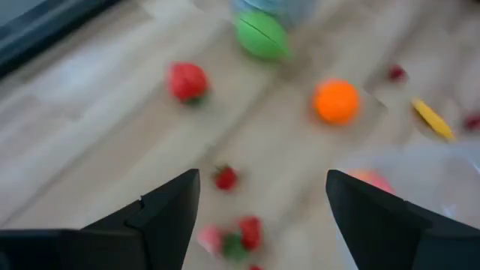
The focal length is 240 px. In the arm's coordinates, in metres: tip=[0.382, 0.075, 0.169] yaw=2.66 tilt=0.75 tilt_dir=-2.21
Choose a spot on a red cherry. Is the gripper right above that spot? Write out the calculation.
Red cherry: pixel (249, 223)
Spot straight below the gripper: (230, 213)
Error right in the picture ≈ 0.016 m
Error up in the picture ≈ -0.011 m
Picture right, in the arm's axes = (cos(yaw), sin(yaw)) = (cos(2.66), sin(2.66)) = (-0.886, 0.463)
Picture up, in the arm's axes = (-sin(yaw), cos(yaw)) = (-0.463, -0.886)
Move = error right × picture right + error up × picture up = 0.016 × (-0.886, 0.463) + (-0.011) × (-0.463, -0.886) = (-0.009, 0.017) m
New position = tip + move = (0.382, 0.075) + (-0.009, 0.017) = (0.373, 0.092) m
Length of the move = √((-0.009)² + 0.017²) = 0.019 m
Lined up (within 0.02 m)? 0.019 < 0.02, so yes
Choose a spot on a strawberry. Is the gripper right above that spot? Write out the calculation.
Strawberry: pixel (226, 178)
Spot straight below the gripper: (230, 213)
Error right in the picture ≈ -0.007 m
Error up in the picture ≈ 0.033 m
Picture right, in the arm's axes = (cos(yaw), sin(yaw)) = (cos(2.66), sin(2.66)) = (-0.886, 0.463)
Picture up, in the arm's axes = (-sin(yaw), cos(yaw)) = (-0.463, -0.886)
Move = error right × picture right + error up × picture up = -0.007 × (-0.886, 0.463) + 0.033 × (-0.463, -0.886) = (-0.009, -0.032) m
New position = tip + move = (0.382, 0.075) + (-0.009, -0.032) = (0.373, 0.043) m
Length of the move = √((-0.009)² + (-0.032)²) = 0.033 m
Lined up (within 0.02 m)? 0.033 ≥ 0.02, so no
